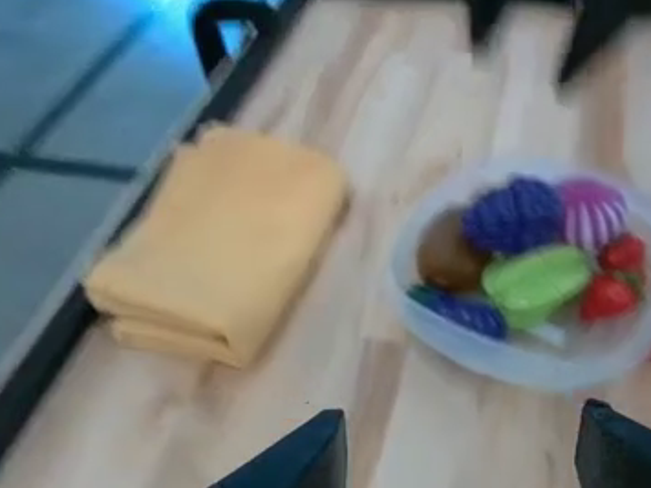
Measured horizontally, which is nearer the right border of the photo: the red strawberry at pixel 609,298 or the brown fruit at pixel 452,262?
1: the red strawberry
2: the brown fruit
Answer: 1
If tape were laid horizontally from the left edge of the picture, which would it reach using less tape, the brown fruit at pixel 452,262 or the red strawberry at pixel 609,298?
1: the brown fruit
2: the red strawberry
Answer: 1
